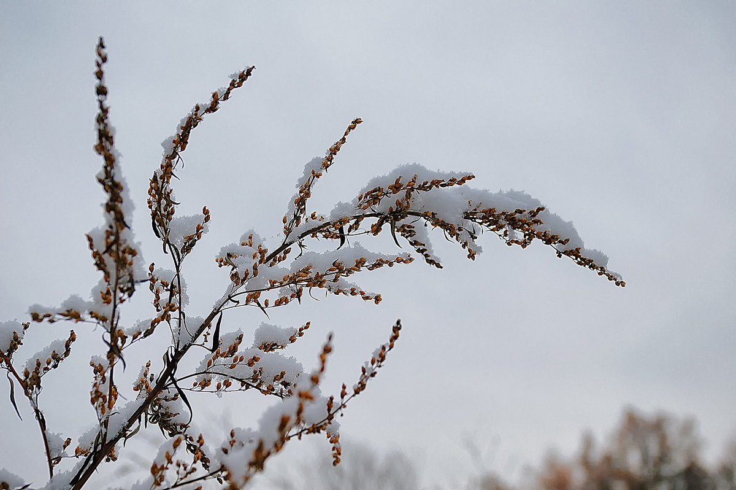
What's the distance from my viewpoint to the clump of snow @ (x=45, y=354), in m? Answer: 0.195
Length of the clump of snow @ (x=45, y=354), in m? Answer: 0.018
